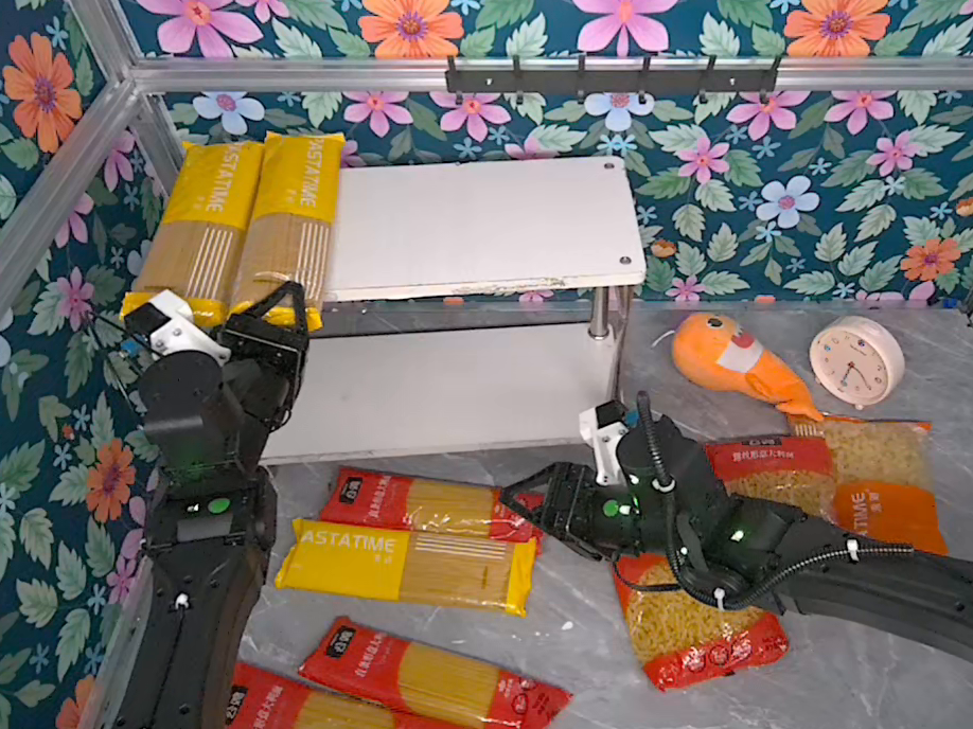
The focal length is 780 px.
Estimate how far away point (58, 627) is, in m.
0.864
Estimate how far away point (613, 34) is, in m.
0.928
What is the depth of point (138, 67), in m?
0.944
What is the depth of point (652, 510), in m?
0.637
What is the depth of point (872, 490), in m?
0.974
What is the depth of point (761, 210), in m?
1.136
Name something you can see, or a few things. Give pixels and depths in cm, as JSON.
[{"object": "black hook rail", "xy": [518, 83], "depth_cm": 93.5}, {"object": "pink round alarm clock", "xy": [860, 359], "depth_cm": 105.7}, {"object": "orange macaroni bag", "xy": [882, 483], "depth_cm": 98.3}, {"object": "orange fish plush toy", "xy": [708, 344], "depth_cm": 106.6}]
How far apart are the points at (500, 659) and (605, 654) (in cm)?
12.0
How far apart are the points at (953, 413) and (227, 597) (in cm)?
97.1
